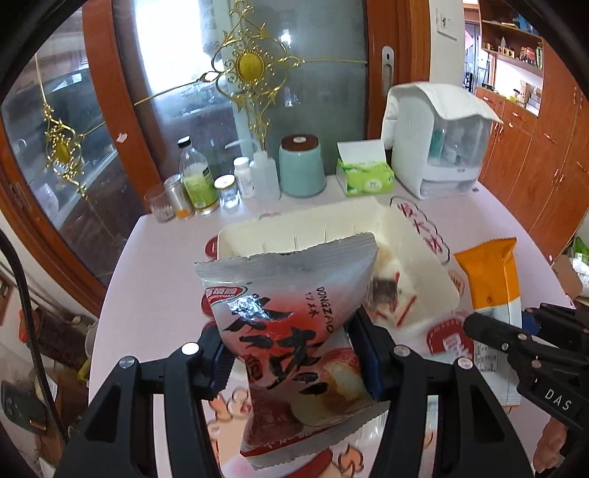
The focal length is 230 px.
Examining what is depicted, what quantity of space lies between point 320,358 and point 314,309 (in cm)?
2.0

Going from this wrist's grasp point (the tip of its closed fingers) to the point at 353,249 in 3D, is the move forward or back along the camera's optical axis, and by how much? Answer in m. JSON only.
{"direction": "back", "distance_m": 0.026}

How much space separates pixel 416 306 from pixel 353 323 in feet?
0.960

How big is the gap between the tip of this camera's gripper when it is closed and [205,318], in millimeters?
283

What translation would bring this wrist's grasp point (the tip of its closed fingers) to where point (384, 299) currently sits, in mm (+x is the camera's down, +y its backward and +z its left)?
(43, -196, -141)

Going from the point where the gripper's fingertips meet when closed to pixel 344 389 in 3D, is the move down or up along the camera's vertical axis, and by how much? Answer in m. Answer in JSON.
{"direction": "down", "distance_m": 0.021}

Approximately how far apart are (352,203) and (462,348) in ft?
1.058

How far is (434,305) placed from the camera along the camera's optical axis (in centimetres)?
29.7

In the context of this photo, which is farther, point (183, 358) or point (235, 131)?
point (235, 131)

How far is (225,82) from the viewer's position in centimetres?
40.3

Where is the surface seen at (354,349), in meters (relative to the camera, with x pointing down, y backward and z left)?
(0.043, -0.088, -0.026)

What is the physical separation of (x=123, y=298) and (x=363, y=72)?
2.604 feet

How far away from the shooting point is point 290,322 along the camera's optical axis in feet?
0.277

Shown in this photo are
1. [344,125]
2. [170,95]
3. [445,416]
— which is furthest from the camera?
[344,125]

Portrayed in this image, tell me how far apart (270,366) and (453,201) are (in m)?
0.650

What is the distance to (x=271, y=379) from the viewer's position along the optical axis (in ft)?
0.253

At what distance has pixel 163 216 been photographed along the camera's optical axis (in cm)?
53.6

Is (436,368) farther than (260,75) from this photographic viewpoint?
No

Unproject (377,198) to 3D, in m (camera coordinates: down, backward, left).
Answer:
(-0.129, -0.531, -0.212)

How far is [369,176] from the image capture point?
0.502 meters

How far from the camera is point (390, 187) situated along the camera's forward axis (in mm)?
523

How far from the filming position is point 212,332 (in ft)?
0.292

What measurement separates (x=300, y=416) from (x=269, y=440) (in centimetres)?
1.8

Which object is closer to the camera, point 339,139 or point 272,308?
point 272,308

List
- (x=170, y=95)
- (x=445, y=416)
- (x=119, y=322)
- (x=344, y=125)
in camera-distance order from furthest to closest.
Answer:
1. (x=344, y=125)
2. (x=170, y=95)
3. (x=119, y=322)
4. (x=445, y=416)

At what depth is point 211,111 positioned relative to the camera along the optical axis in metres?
0.453

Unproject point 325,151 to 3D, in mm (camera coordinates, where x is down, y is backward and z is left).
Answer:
(-279, -599, -92)
